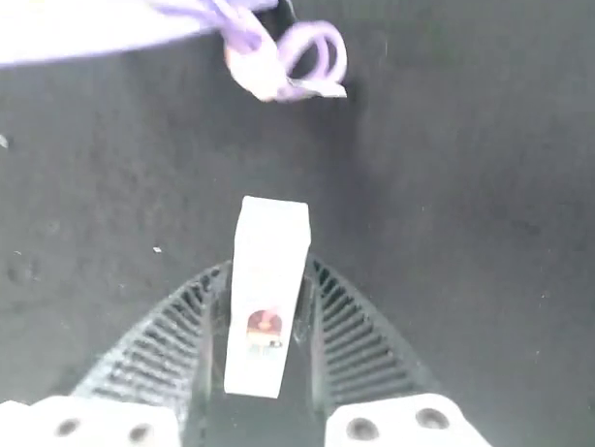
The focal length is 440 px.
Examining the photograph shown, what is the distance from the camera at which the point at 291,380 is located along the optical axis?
0.927 ft

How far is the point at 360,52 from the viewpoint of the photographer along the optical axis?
0.23 meters

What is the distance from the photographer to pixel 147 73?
246 millimetres

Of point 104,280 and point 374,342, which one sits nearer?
point 374,342

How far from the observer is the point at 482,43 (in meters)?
0.23

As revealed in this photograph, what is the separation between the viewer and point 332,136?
0.24 meters

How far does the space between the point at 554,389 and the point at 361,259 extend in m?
0.14

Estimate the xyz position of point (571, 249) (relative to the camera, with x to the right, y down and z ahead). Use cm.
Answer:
(15.2, 1.5, 24.3)

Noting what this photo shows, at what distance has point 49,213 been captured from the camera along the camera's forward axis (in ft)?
0.84

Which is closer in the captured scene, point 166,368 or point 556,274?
point 166,368

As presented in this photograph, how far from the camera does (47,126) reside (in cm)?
25.3

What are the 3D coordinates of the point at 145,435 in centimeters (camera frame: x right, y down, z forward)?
(-2.6, 3.7, 7.7)

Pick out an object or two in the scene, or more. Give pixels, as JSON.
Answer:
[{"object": "white eraser", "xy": [264, 316]}]

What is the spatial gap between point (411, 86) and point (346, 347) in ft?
0.57

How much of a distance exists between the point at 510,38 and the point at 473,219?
0.314 feet

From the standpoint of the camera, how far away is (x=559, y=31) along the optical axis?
0.725 ft

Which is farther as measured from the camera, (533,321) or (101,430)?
(533,321)

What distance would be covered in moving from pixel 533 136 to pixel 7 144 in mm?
296
